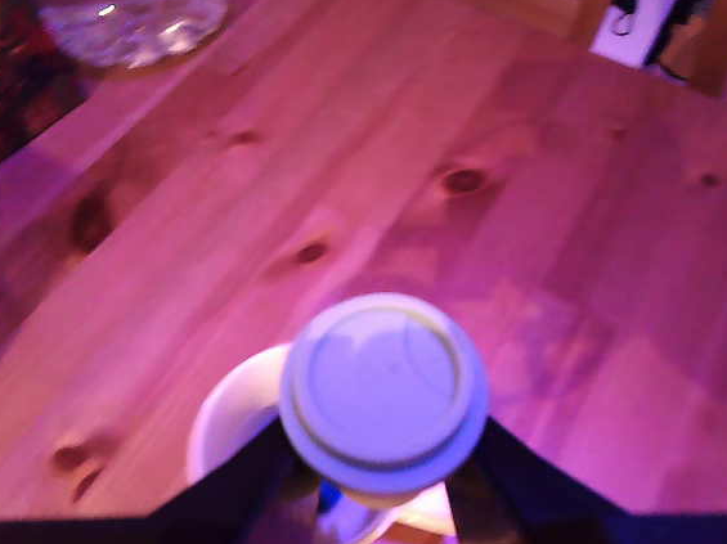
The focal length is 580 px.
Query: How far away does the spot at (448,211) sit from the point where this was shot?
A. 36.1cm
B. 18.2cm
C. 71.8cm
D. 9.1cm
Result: A.
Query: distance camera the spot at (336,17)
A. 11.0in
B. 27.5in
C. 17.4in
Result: C.
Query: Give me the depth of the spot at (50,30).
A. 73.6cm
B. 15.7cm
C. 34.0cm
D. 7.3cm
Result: C.
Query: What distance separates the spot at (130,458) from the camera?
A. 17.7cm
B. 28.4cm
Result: B.
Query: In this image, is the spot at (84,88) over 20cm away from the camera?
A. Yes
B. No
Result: A.
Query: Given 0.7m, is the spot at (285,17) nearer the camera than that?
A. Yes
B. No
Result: A.
